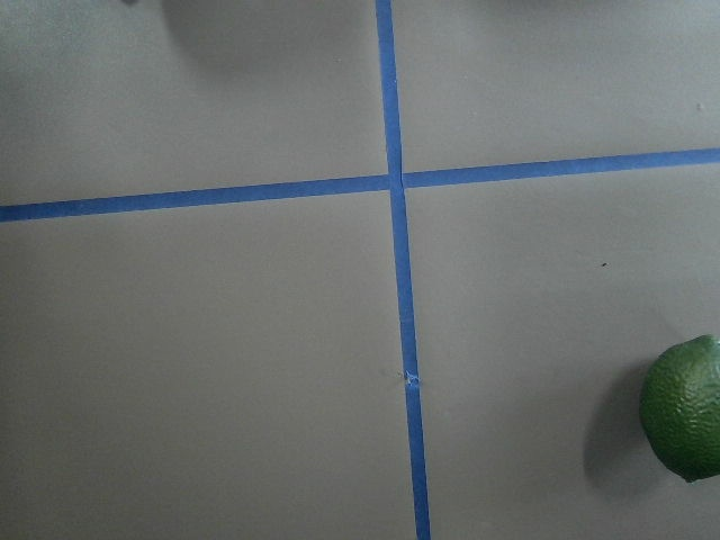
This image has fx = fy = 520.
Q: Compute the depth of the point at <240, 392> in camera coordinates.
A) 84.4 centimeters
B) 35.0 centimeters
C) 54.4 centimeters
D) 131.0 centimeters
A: B
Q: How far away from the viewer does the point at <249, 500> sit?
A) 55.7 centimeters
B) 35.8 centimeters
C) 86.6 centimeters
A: B
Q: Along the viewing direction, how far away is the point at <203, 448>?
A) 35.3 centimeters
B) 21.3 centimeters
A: A
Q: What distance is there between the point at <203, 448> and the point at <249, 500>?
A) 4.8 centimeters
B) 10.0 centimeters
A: A
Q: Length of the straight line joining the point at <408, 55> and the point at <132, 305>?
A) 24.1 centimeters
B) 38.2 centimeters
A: A
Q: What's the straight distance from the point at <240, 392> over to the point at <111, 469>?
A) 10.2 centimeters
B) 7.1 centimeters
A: A
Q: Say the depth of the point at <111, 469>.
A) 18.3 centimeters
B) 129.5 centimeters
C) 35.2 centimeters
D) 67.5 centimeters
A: C
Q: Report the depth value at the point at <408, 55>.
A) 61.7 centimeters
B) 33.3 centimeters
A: B
